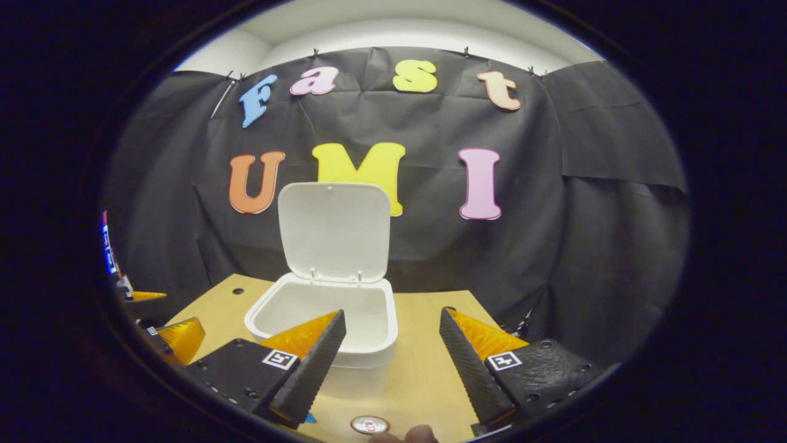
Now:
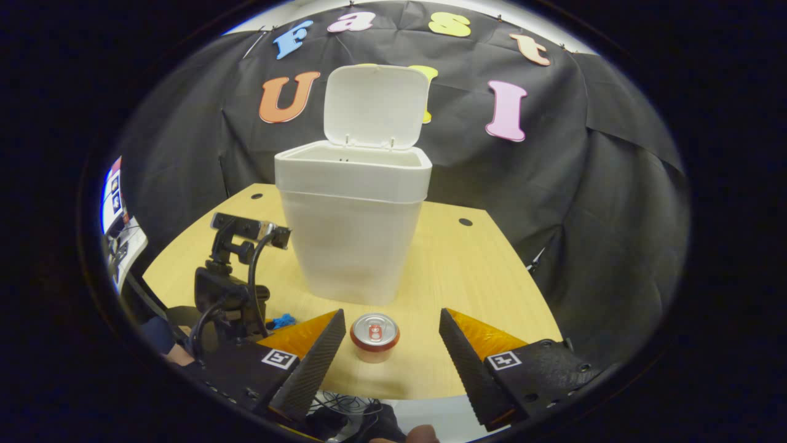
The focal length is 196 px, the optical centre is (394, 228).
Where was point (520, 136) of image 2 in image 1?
[496, 213]
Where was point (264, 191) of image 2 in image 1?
[244, 285]
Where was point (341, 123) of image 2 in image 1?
[302, 257]
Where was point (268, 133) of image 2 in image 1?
[240, 224]
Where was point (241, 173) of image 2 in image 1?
[220, 259]
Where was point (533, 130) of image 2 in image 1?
[508, 200]
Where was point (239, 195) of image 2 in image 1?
[221, 287]
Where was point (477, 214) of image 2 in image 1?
[460, 297]
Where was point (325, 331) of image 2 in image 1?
on the gripper
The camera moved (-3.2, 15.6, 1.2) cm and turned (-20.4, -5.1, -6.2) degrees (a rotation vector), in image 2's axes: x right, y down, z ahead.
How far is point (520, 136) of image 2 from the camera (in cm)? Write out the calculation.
In image 1: (496, 213)
Lens distortion: too large to triangulate
Estimated depth ≈ 56.3 cm
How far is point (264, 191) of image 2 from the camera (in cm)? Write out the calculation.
In image 1: (244, 285)
Lens distortion: too large to triangulate
Estimated depth ≈ 73.7 cm
